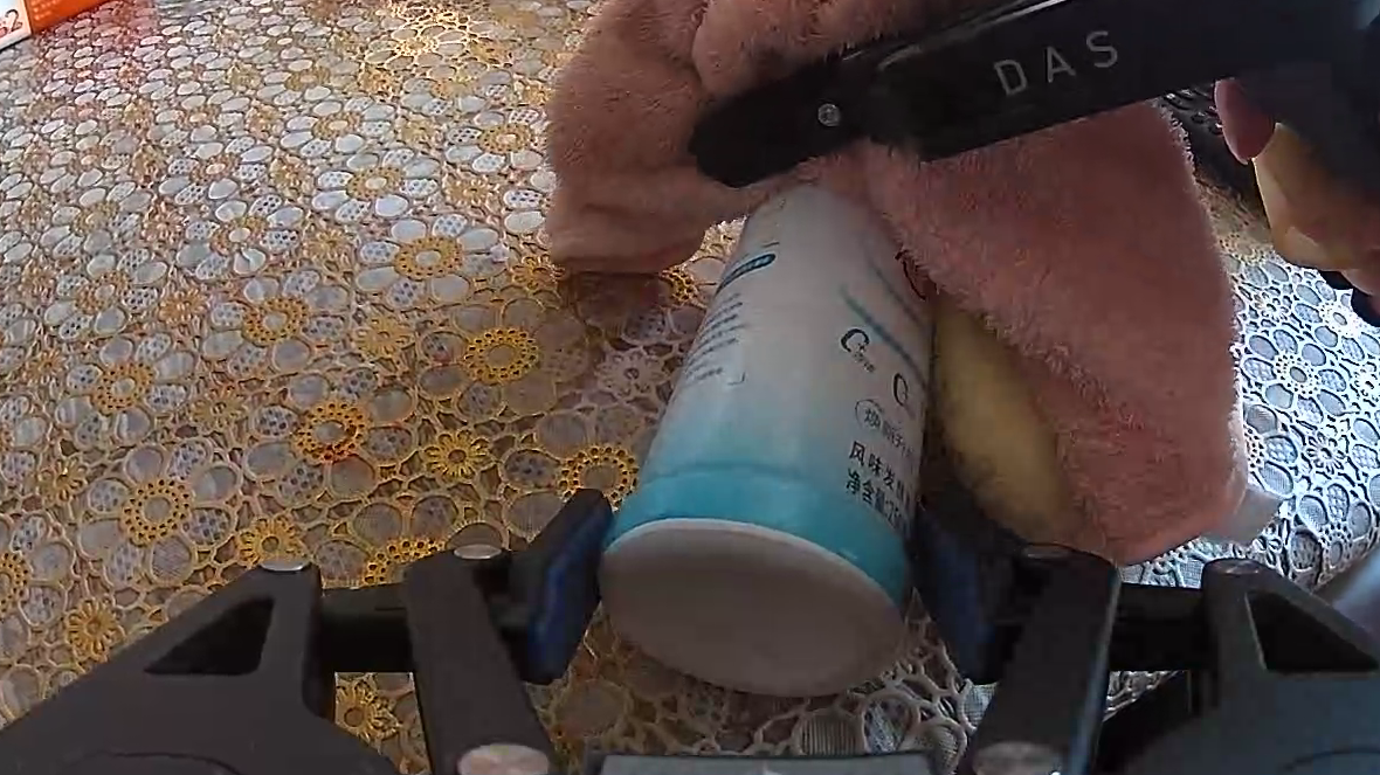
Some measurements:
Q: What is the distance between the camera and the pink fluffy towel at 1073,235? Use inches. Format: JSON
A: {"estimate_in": 5.9}
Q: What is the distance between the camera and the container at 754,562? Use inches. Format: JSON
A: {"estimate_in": 4.3}
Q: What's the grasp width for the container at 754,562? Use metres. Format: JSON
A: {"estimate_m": 0.040}
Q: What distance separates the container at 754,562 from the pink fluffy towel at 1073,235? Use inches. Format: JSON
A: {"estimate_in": 3.2}
